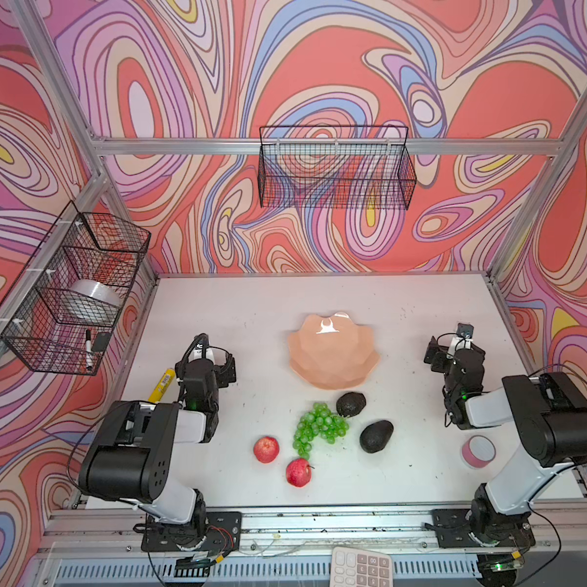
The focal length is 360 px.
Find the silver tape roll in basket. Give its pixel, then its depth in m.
(101, 297), 0.749 m
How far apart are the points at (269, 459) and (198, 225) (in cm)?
72.5
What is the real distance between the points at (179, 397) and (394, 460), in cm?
51.8
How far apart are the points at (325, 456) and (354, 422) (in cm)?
11.0
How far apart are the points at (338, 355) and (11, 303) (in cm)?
73.4
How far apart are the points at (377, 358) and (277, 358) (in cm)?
28.4
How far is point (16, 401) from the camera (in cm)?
69.2
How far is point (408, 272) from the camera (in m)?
1.28
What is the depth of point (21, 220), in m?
0.71
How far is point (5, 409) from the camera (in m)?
0.67
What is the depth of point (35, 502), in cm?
72.9
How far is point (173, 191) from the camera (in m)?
1.03
